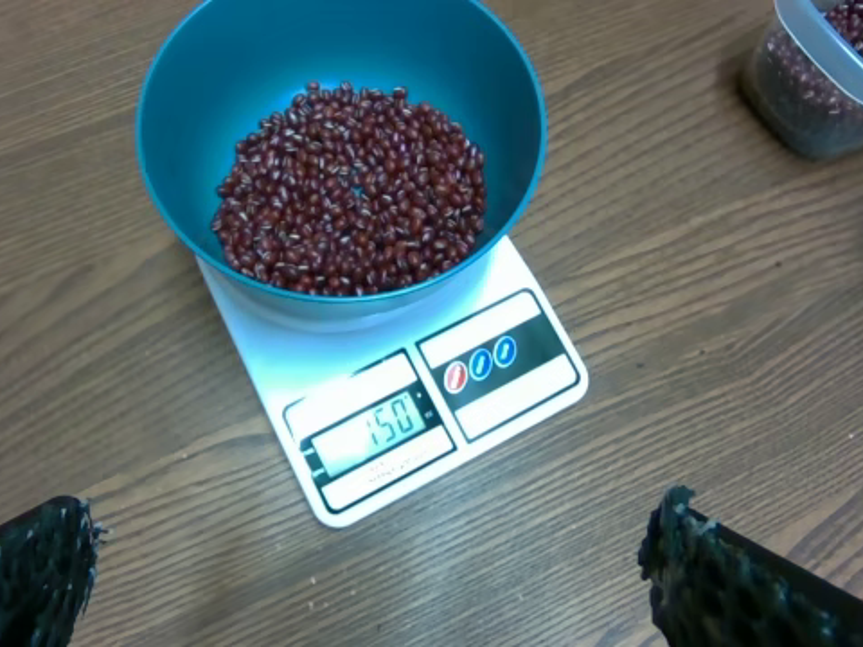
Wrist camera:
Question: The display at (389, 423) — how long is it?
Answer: About 5.4 centimetres, I think.

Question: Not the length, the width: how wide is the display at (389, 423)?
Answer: I'd estimate 2.2 centimetres.

